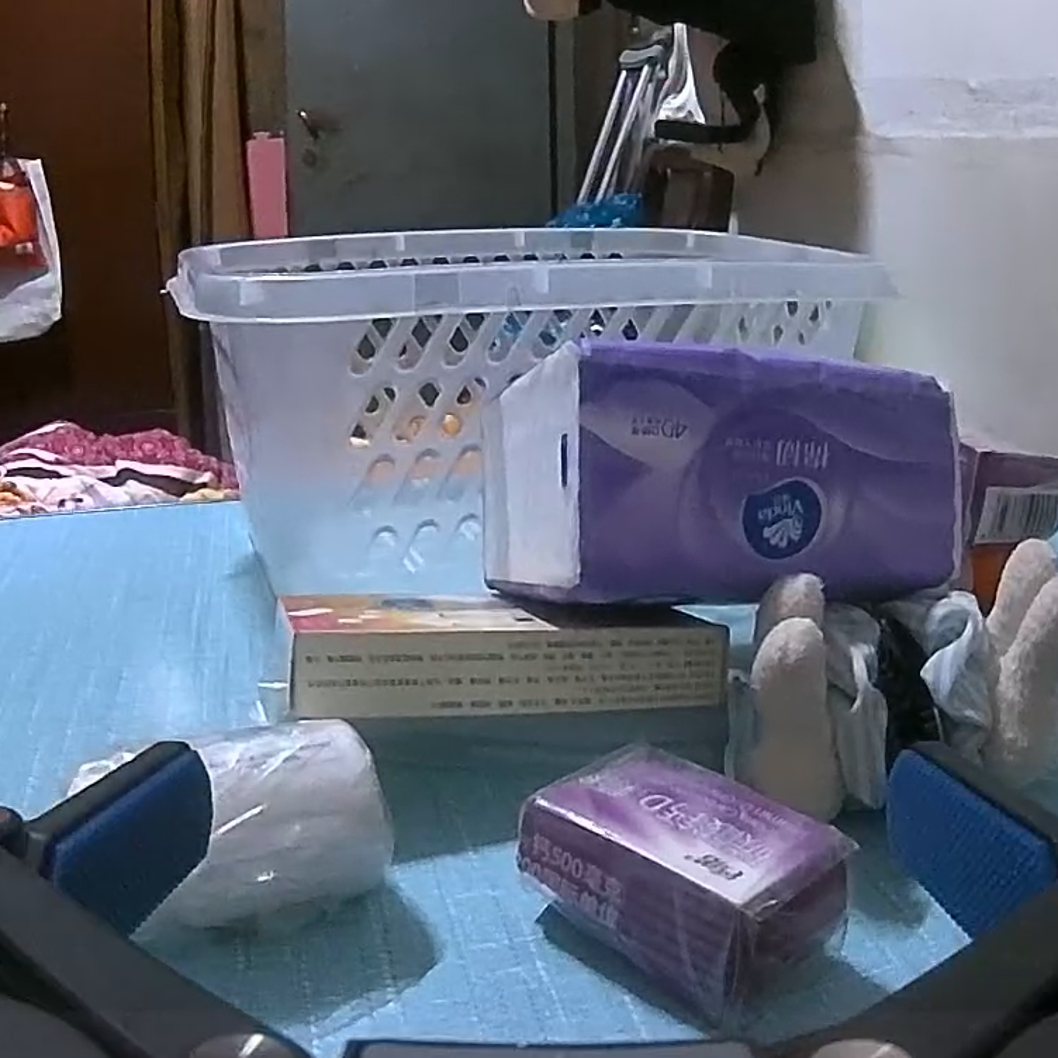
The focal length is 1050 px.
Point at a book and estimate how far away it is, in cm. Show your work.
Pixel: (504, 667)
Edge pixels: (290, 658), (727, 655)
Span in the image = √((727 − 290)² + (658 − 655)²) = 437 px
True span ≈ 12.1 cm
Depth = focal length × true span ÷ span in the image = 1050 × 12.1 ÷ 437 = 29.1 cm
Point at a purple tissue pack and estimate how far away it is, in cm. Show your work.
Pixel: (730, 486)
Edge pixels: (720, 346), (723, 602)
Span in the image = √((723 − 720)² + (602 − 346)²) = 256 px
True span ≈ 6.8 cm
Depth = focal length × true span ÷ span in the image = 1050 × 6.8 ÷ 256 = 27.9 cm
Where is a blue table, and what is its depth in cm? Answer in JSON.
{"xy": [27, 640], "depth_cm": 36.3}
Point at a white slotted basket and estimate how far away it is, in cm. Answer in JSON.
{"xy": [405, 360], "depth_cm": 35.2}
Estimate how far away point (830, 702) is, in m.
0.256
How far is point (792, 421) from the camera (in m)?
0.280
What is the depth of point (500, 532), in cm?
32.8
